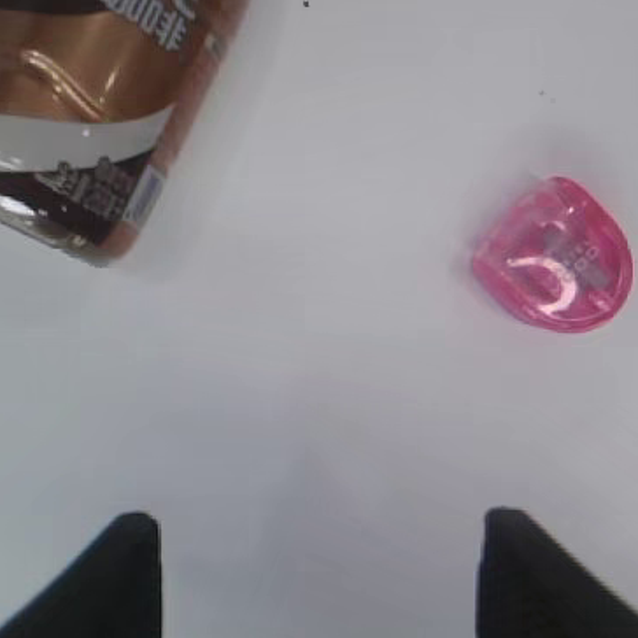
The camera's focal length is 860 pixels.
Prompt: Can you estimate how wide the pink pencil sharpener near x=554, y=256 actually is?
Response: 4.2 centimetres

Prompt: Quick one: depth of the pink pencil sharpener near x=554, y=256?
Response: 24.0 centimetres

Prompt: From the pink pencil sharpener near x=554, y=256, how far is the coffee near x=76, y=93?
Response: 13.4 centimetres

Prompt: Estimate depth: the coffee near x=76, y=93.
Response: 17.9 centimetres

